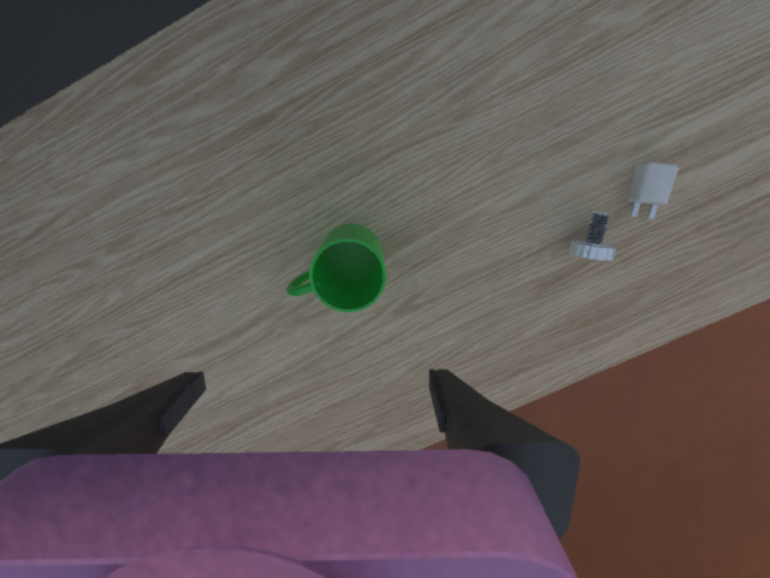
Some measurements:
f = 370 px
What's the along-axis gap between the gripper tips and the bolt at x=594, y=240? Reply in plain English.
About 287 mm along the axis.
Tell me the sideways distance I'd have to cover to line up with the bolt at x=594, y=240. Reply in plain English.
Just about 274 mm to the right.
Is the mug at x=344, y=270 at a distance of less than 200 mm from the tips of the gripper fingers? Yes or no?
no
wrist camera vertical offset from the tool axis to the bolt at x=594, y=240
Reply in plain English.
Just 10 mm up.
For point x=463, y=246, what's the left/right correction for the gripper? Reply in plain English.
Approximately 129 mm to the right.
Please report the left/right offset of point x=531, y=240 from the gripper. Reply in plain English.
Roughly 212 mm to the right.
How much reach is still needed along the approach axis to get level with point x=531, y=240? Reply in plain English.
316 mm or so.
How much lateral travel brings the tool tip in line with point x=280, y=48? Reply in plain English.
75 mm to the left, approximately.
